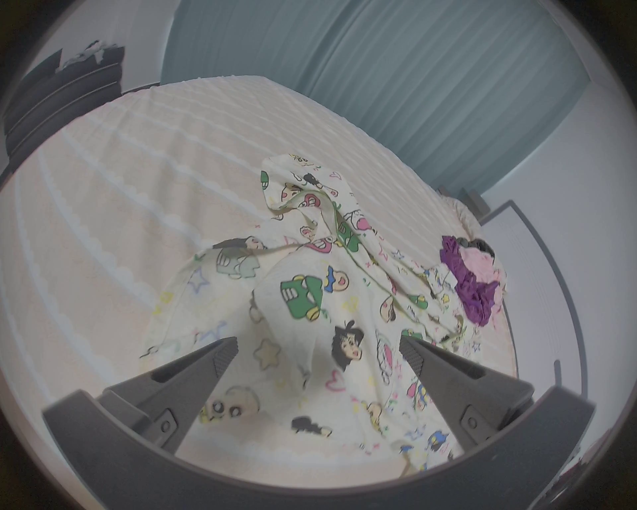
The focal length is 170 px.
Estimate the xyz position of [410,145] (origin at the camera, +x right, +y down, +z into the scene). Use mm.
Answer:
(715, -834, 1081)

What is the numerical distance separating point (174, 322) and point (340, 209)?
0.230 meters

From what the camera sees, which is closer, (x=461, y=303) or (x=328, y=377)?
(x=328, y=377)

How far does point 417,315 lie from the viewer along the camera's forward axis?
0.248 m

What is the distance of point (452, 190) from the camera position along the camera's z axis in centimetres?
132.6

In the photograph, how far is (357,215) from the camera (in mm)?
237

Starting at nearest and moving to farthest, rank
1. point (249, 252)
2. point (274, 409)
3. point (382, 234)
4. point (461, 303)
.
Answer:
point (274, 409), point (249, 252), point (382, 234), point (461, 303)

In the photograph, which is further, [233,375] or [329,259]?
[329,259]

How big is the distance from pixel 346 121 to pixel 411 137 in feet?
2.017

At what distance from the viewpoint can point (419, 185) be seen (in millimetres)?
774

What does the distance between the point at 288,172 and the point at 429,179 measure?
1.500m

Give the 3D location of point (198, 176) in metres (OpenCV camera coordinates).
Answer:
(-0.160, -0.105, 0.192)

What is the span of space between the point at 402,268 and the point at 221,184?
32.4 centimetres

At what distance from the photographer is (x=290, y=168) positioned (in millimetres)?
259

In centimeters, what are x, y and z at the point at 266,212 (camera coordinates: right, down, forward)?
(-6.7, -5.6, 21.7)

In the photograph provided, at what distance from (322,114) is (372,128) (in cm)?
63.5

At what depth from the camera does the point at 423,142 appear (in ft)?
3.395

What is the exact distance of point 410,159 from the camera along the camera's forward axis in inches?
45.74

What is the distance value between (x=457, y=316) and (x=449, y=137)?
1378 mm

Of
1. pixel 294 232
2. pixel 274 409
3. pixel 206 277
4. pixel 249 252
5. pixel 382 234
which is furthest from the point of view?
pixel 382 234

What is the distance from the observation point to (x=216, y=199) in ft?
0.618

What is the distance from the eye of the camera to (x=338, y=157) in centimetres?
43.0
